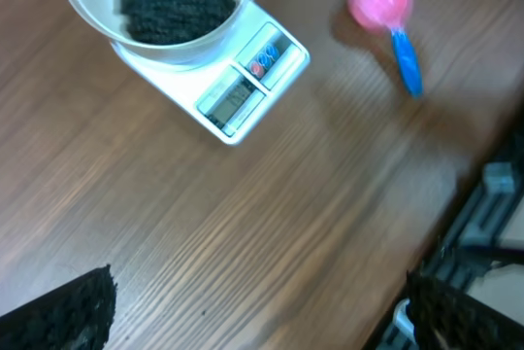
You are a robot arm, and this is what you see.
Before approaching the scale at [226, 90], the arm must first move five centimetres left and zero centimetres up.
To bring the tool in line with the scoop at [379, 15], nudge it right.
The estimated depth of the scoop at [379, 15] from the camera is thirty-eight centimetres.
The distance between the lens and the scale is thirty-five centimetres.
